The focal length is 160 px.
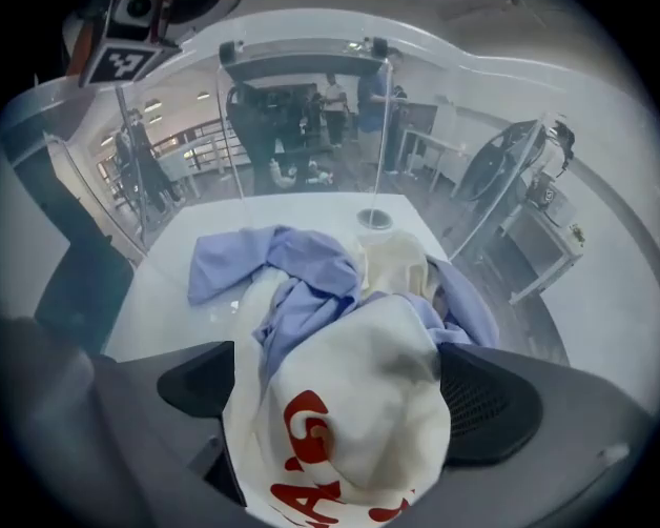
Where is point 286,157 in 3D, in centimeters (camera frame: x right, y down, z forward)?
(-18.0, -44.0, 57.3)

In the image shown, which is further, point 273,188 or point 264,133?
point 273,188

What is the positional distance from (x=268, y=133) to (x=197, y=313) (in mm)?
655

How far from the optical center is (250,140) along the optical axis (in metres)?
0.500

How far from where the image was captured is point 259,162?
1.870ft

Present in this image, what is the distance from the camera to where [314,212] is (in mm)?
543

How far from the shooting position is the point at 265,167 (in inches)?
23.20

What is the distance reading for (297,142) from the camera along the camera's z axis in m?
0.535

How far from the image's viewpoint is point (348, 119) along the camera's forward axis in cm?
47.8

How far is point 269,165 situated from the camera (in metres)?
0.587

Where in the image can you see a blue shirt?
(300, 265)

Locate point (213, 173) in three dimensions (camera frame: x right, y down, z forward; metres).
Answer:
(-0.505, -0.396, 0.547)

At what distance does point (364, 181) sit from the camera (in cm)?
65.5

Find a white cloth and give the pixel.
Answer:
[352, 413]

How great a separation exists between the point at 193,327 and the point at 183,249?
31.2 cm

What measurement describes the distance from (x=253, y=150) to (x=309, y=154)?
22.9 cm

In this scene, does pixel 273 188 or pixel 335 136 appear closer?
pixel 335 136

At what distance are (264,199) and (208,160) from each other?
1.015ft
